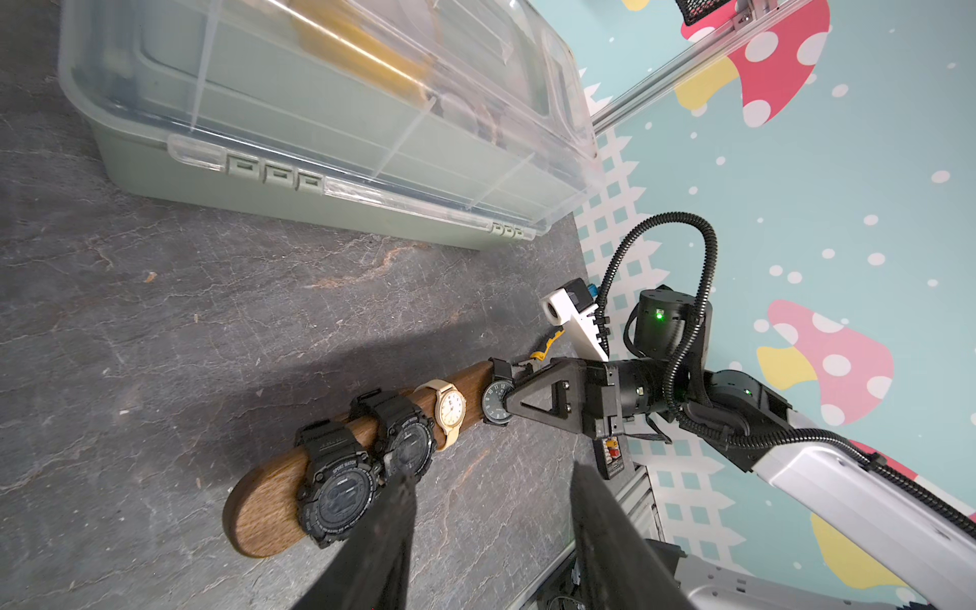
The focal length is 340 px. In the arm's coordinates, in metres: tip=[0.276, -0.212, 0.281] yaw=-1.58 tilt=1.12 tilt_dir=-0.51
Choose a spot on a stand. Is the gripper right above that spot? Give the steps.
Stand: pixel (265, 507)
Going straight down, the gripper lands at: (287, 479)
Offset right in the image: about -0.008 m
Offset up in the image: about -0.014 m
Image right, in the arm's axes = (cos(yaw), sin(yaw)) = (cos(-1.58), sin(-1.58)) = (-0.009, -1.000)
Image up, in the arm's axes = (-sin(yaw), cos(yaw)) = (1.000, -0.009)
Move = offset right * image right + offset up * image up = -0.008 * (-0.009, -1.000) + (-0.014) * (1.000, -0.009) = (-0.014, 0.008) m
Goal = tip + move = (0.276, -0.212) + (-0.014, 0.008) = (0.262, -0.204) m
Distance to move = sqrt((-0.014)^2 + 0.008^2) = 0.016 m
Lined up (within 0.02 m)? 0.016 < 0.02, so yes
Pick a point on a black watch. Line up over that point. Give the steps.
Black watch: pixel (496, 404)
Going straight down, the gripper lands at: (287, 479)
Offset right in the image: about 0.180 m
Offset up in the image: about 0.061 m
Image right, in the arm's axes = (cos(yaw), sin(yaw)) = (cos(-1.58), sin(-1.58)) = (-0.009, -1.000)
Image up, in the arm's axes = (-sin(yaw), cos(yaw)) = (1.000, -0.009)
Move = offset right * image right + offset up * image up = 0.180 * (-0.009, -1.000) + 0.061 * (1.000, -0.009) = (0.059, -0.181) m
Goal = tip + move = (0.276, -0.212) + (0.059, -0.181) = (0.335, -0.393) m
Distance to move = sqrt(0.059^2 + (-0.181)^2) = 0.190 m
Lined up before the move (within 0.02 m)? 0.190 >= 0.02, so no
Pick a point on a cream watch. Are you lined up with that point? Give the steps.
Cream watch: pixel (449, 407)
Going straight down, the gripper lands at: (287, 479)
Offset right in the image: about 0.121 m
Offset up in the image: about 0.052 m
Image right, in the arm's axes = (cos(yaw), sin(yaw)) = (cos(-1.58), sin(-1.58)) = (-0.009, -1.000)
Image up, in the arm's axes = (-sin(yaw), cos(yaw)) = (1.000, -0.009)
Move = offset right * image right + offset up * image up = 0.121 * (-0.009, -1.000) + 0.052 * (1.000, -0.009) = (0.051, -0.121) m
Goal = tip + move = (0.276, -0.212) + (0.051, -0.121) = (0.327, -0.333) m
Distance to move = sqrt(0.051^2 + (-0.121)^2) = 0.131 m
Lined up (within 0.02 m)? 0.131 >= 0.02, so no
